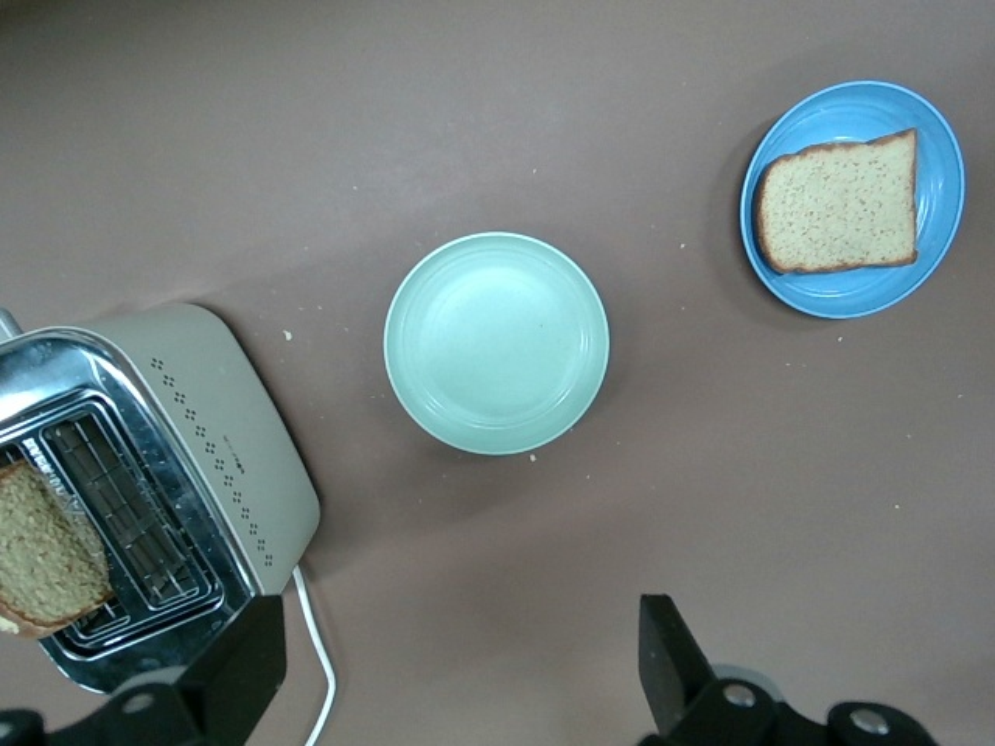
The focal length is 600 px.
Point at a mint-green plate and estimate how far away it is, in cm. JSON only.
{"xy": [495, 333], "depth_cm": 54.8}
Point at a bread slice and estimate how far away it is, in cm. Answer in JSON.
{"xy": [834, 201], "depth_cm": 51.9}
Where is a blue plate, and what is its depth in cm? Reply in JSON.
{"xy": [862, 109], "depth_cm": 51.5}
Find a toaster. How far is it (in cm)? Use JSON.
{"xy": [146, 418], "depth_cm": 37.5}
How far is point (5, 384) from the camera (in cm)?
36.3
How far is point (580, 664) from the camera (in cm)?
63.4
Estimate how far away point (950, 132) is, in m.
0.50
